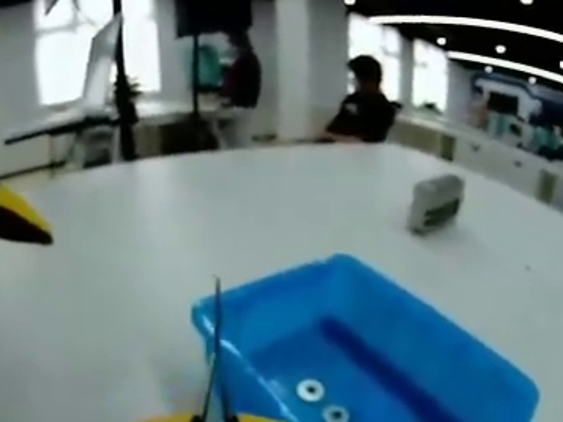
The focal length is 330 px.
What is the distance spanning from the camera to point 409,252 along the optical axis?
375 millimetres

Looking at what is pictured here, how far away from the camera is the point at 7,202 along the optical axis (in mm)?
142

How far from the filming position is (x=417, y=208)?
0.419 meters

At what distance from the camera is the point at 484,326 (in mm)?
255

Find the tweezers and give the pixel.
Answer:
(215,353)

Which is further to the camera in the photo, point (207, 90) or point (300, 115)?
point (300, 115)

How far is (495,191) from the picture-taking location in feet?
2.389

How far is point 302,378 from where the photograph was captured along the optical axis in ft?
0.623

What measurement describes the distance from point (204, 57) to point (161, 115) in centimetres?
43.1

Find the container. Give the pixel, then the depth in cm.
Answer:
(443,377), 16.7 cm

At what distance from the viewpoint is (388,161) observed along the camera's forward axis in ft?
2.761

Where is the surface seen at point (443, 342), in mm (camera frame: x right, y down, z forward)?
(100, 73, 171)

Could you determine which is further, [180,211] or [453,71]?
[453,71]

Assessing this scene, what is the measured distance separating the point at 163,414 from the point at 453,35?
6.334 meters

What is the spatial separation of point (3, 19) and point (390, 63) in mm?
5565

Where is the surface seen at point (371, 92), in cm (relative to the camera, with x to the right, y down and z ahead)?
(58.4, -74.3, 195.6)

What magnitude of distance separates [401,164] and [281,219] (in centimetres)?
53.0

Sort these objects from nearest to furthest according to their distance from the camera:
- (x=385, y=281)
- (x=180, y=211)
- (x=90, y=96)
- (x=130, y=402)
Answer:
(x=130, y=402)
(x=385, y=281)
(x=180, y=211)
(x=90, y=96)

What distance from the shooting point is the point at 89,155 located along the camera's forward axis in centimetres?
198.0
